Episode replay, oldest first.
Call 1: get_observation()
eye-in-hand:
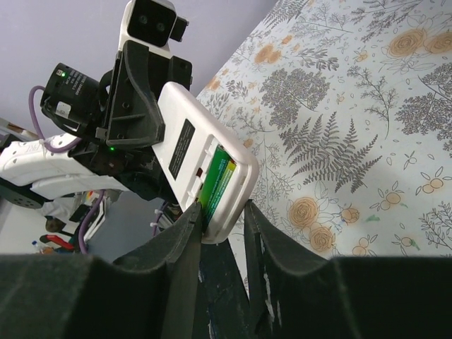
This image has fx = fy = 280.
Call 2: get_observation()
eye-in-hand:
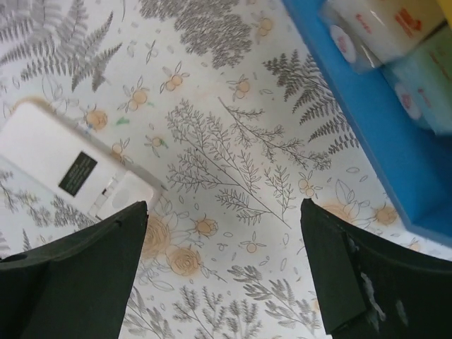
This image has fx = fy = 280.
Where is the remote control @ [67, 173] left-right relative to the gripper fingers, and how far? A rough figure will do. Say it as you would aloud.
One hundred thirty-three millimetres to the left.
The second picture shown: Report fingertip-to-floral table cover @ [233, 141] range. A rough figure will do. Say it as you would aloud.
One hundred sixteen millimetres.
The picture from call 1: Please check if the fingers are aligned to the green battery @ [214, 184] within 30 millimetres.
Yes.
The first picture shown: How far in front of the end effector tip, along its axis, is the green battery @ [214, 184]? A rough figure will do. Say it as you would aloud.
Six millimetres.
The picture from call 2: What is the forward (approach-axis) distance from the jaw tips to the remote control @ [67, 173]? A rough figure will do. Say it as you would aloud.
Sixty-seven millimetres.
